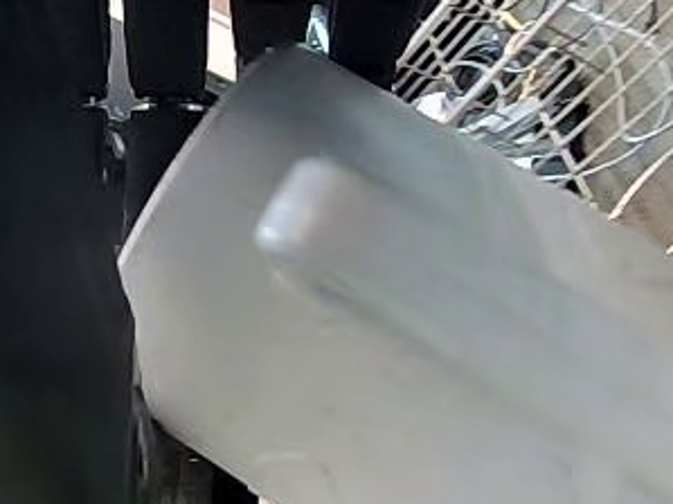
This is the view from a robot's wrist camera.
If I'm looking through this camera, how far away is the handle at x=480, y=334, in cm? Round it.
9cm
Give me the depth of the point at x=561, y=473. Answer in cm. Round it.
9cm
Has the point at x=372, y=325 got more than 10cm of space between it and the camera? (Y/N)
N
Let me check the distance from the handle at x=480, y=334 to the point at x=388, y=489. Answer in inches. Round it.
1in
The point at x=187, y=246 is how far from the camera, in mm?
88mm
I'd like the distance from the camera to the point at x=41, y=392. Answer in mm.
58mm
